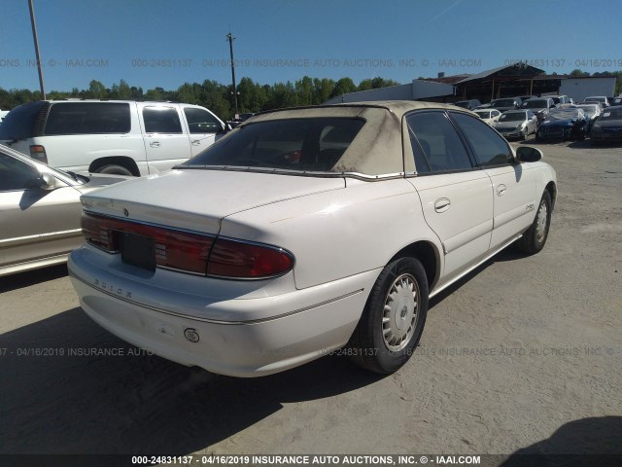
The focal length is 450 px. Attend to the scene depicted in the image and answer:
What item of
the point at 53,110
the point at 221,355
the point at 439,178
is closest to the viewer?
the point at 221,355

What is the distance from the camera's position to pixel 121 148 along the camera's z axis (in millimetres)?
7625

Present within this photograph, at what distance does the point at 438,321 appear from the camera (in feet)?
11.7

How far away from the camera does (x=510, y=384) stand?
2734 mm

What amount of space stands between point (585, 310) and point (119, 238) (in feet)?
11.7

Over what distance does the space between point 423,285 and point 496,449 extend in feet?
3.42

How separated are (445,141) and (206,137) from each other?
6.58 meters

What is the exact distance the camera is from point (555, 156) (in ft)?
52.1

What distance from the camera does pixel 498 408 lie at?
2.52 m

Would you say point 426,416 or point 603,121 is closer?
point 426,416

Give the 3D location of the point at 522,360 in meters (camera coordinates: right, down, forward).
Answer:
(1.39, 0.84, 2.99)

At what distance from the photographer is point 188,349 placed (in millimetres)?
2189

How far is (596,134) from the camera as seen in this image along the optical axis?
17.9m

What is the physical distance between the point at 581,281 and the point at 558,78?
52666 millimetres

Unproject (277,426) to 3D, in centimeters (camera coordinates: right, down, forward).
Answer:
(-18, 103, 242)

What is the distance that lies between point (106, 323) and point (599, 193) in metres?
9.16

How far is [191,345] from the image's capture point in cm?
216

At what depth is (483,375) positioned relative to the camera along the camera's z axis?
2.84m

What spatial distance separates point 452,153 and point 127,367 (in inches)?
110

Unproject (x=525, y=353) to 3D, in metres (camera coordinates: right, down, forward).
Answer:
(1.45, 0.81, 3.08)

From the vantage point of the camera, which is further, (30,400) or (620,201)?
(620,201)

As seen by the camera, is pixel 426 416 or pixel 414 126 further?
pixel 414 126

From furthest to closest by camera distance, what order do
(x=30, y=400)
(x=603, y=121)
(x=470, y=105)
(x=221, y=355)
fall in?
(x=470, y=105), (x=603, y=121), (x=30, y=400), (x=221, y=355)
